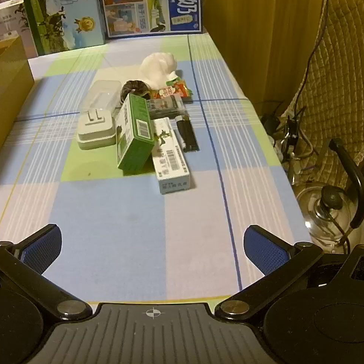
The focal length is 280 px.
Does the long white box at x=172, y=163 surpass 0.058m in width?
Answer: no
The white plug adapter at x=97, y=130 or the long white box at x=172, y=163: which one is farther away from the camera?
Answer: the white plug adapter
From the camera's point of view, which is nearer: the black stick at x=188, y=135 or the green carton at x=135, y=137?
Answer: the green carton
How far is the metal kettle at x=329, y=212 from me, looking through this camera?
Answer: 44.6cm
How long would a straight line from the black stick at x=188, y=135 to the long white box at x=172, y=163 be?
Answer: 8.6cm
